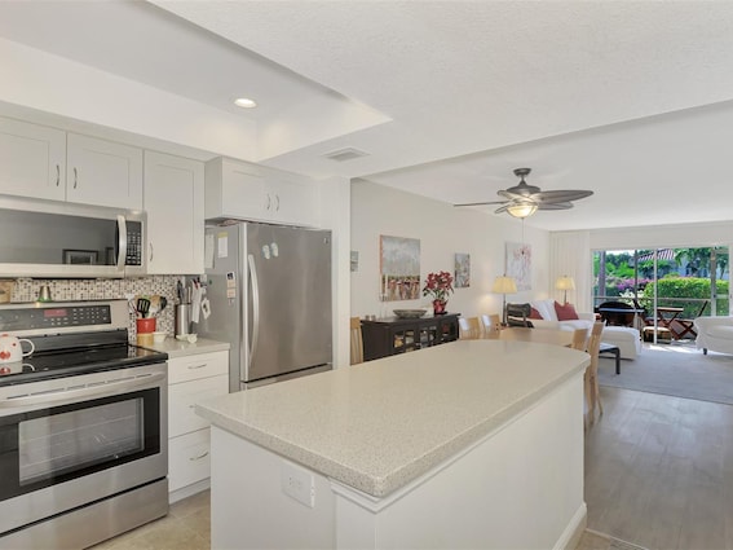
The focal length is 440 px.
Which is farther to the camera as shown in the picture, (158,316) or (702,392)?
(702,392)

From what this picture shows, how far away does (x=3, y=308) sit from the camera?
2.47 metres

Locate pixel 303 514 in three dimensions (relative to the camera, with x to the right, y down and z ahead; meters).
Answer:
(-0.17, 0.64, 1.17)

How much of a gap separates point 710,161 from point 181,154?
169 inches

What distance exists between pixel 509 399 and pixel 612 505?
5.64 feet

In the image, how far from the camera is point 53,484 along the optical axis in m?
2.15

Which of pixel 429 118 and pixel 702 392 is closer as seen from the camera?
pixel 429 118

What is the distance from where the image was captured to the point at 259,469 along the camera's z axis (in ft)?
4.30

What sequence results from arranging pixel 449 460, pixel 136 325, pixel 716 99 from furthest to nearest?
pixel 136 325 > pixel 716 99 > pixel 449 460

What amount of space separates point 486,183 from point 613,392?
109 inches

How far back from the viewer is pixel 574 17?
4.60 feet

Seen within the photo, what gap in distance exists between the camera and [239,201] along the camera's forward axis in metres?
3.08

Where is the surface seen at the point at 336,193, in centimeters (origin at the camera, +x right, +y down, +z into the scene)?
(-23, -65, 352)

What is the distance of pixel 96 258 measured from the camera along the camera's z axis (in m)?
2.61

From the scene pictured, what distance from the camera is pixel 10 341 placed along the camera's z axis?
2290 millimetres

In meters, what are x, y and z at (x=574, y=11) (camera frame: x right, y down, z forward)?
(0.66, -0.84, 1.37)

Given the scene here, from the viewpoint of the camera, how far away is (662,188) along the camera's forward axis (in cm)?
478

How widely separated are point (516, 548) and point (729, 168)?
419 cm

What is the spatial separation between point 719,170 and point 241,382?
4.61m

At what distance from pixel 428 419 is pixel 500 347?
1337mm

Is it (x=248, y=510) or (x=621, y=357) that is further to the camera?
(x=621, y=357)

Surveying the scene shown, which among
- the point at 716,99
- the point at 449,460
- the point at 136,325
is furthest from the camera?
the point at 136,325

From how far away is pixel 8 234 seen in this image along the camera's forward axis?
2.30 metres
